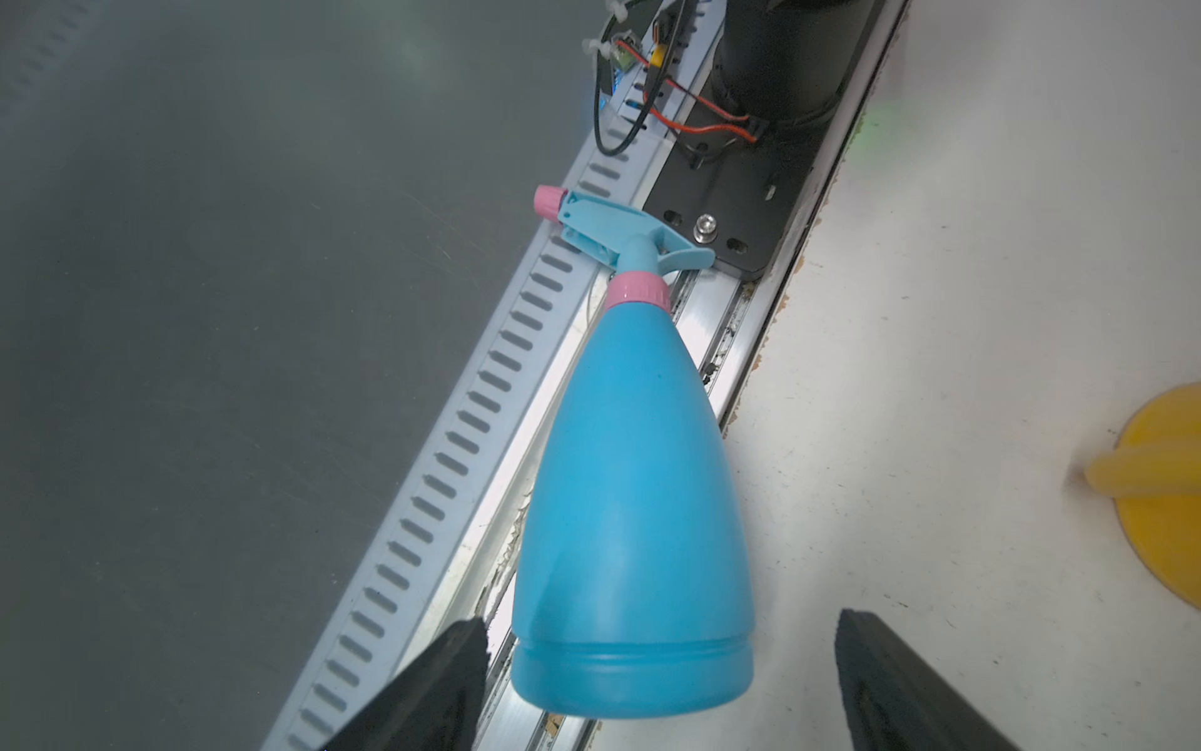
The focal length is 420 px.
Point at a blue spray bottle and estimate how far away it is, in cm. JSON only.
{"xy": [598, 666], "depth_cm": 10.9}
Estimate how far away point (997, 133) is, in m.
0.222
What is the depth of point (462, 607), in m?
0.191
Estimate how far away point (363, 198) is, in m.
0.237
